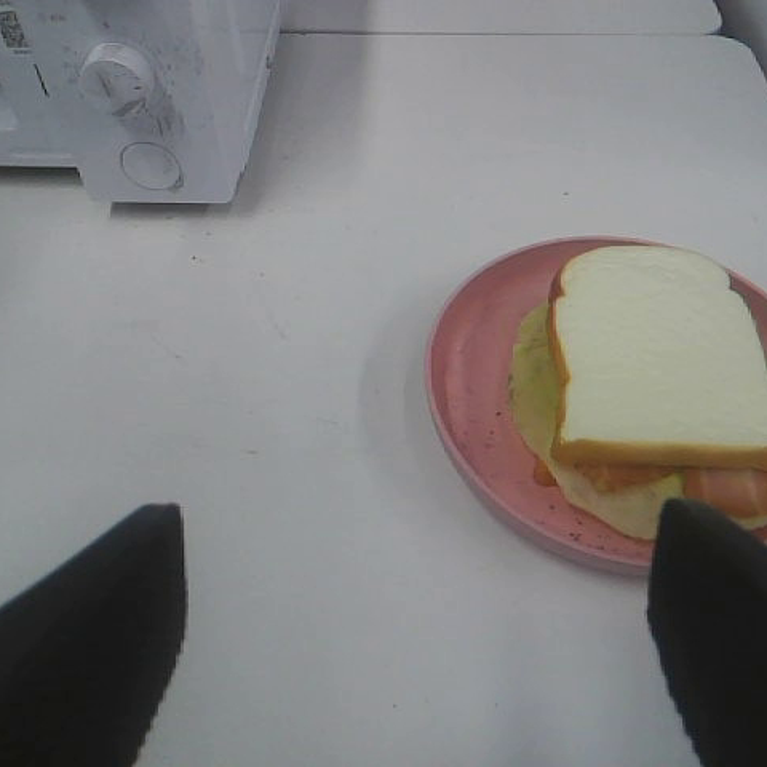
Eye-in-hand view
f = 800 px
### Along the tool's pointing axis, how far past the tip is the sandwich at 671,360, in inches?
10.2 inches

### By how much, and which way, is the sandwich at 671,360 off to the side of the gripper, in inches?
right by 5.1 inches

